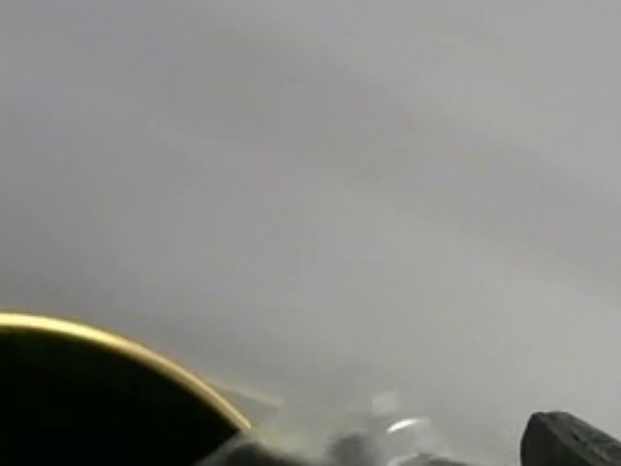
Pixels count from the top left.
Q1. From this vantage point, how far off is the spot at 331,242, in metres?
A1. Approximately 0.623 metres

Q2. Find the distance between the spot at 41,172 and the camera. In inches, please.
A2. Approximately 22.8 inches

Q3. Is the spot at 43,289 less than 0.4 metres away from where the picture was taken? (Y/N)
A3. N

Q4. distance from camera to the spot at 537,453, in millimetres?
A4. Approximately 144 millimetres

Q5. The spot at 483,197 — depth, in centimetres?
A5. Approximately 59.9 centimetres

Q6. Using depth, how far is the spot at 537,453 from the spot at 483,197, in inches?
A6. Approximately 18.3 inches

